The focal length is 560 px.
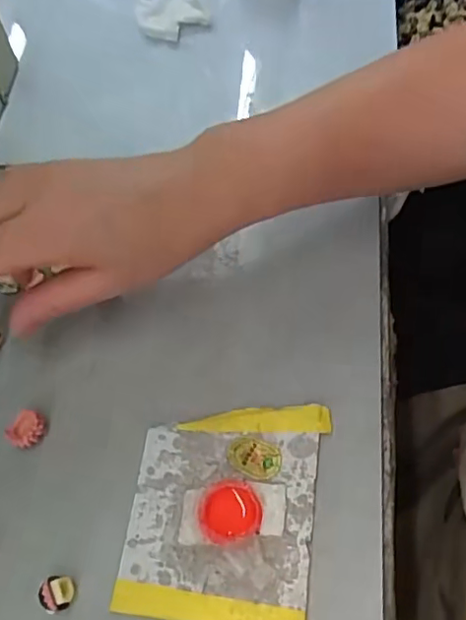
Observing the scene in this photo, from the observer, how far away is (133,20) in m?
0.479

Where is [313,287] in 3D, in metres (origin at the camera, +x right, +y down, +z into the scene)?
(0.048, -0.010, 0.337)

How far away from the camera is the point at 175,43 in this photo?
462 millimetres

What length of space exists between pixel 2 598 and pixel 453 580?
0.262 metres

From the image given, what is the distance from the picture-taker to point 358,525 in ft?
0.845

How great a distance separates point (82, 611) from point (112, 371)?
0.125m

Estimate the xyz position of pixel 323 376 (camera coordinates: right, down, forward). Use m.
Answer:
(0.050, 0.039, 0.306)

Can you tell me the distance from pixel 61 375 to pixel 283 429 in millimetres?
125

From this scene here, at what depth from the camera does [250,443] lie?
0.281 metres

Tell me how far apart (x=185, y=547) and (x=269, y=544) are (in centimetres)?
4.0

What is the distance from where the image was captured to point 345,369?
0.308 metres

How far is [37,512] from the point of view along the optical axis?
10.71 inches

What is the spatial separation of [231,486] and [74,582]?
0.288 feet

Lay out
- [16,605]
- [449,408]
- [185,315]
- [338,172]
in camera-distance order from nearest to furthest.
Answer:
[16,605] → [338,172] → [185,315] → [449,408]

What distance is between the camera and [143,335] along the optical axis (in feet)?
1.058

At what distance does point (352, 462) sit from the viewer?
27.5cm

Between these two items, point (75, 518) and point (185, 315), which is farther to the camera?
point (185, 315)

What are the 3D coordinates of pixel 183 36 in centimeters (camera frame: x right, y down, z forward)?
(-3.7, -20.0, 46.5)

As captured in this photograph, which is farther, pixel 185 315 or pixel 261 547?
pixel 185 315

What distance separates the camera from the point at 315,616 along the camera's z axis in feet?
0.774

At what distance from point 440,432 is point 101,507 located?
0.307 m

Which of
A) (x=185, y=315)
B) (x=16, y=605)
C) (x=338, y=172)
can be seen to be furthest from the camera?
(x=185, y=315)

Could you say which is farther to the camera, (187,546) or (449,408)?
(449,408)
